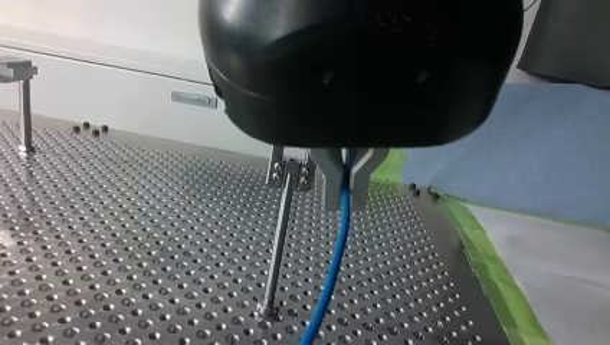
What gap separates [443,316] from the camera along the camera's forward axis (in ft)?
1.239

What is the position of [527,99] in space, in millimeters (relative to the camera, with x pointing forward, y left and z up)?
(1070, -529, 210)

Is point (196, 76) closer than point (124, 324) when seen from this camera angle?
No

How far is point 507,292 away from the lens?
1.432ft

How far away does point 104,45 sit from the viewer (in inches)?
51.56

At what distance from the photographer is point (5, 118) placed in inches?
25.83

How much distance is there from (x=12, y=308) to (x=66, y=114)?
1004mm

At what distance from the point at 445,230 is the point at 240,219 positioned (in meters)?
0.262

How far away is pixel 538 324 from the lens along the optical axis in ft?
1.294

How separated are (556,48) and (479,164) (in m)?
0.479

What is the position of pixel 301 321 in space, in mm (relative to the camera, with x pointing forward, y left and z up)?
(336, 7, -104)

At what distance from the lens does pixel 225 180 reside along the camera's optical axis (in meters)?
0.584

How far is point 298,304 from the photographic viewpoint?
1.165 ft

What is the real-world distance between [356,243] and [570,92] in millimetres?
889

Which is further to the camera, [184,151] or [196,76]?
[196,76]

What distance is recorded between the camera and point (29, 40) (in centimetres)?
113.7

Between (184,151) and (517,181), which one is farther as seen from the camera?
(517,181)
